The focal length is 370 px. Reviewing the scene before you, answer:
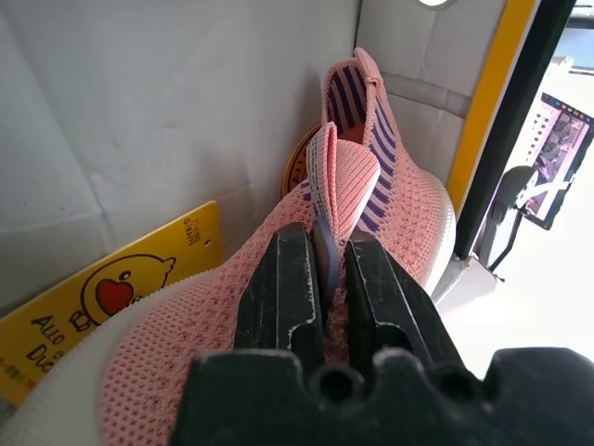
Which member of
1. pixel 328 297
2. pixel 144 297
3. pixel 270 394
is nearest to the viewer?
pixel 270 394

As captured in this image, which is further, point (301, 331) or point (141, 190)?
point (141, 190)

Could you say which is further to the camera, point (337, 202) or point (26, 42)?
point (337, 202)

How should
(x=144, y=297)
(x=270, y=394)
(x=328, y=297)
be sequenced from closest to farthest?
1. (x=270, y=394)
2. (x=328, y=297)
3. (x=144, y=297)

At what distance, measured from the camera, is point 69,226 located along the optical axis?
0.095 meters

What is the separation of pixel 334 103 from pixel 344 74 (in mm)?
12

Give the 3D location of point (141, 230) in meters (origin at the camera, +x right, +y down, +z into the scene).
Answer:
(-0.047, 0.002, 0.113)

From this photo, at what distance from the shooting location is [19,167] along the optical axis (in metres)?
0.079

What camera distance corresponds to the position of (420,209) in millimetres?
132

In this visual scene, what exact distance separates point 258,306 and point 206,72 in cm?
7.6

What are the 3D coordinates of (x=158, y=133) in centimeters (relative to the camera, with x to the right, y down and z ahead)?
(-3.9, -2.6, 10.6)

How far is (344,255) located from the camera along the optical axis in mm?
89

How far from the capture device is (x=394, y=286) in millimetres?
73

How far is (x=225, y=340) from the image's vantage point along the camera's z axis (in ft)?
0.309

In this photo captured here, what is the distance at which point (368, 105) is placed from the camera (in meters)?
0.141

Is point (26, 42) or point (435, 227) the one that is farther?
point (435, 227)

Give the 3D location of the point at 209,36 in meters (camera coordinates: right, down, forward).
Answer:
(-0.024, -0.054, 0.106)

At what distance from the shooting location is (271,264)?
0.084m

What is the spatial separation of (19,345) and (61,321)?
1.0cm

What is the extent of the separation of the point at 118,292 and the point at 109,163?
0.134 ft

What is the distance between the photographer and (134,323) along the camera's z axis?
0.101 m

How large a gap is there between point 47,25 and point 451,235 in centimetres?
13.4

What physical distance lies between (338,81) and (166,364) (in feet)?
0.403
